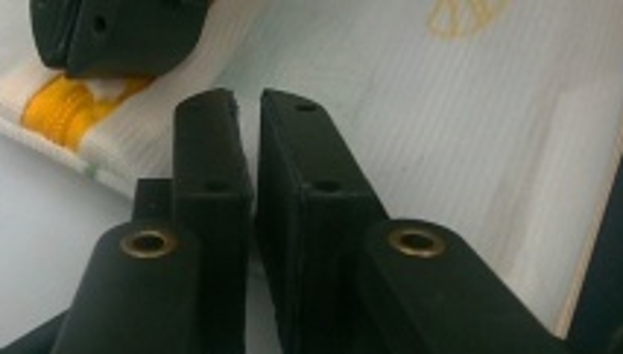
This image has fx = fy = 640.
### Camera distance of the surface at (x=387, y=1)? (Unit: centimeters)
Relative to the camera, the surface at (x=387, y=1) sits at a depth of 13.1cm.

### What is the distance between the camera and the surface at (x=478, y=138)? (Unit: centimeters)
The distance between the lens and the surface at (x=478, y=138) is 11.8cm.

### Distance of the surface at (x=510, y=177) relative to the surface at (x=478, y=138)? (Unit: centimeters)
The real-world distance between the surface at (x=478, y=138) and the surface at (x=510, y=177) is approximately 0.8cm.

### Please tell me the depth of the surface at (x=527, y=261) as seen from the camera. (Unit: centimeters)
The surface at (x=527, y=261) has a depth from the camera of 10.9cm.

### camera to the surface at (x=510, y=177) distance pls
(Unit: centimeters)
The distance between the lens and the surface at (x=510, y=177) is 11.5cm.

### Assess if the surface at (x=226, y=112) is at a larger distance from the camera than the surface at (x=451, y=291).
Yes.

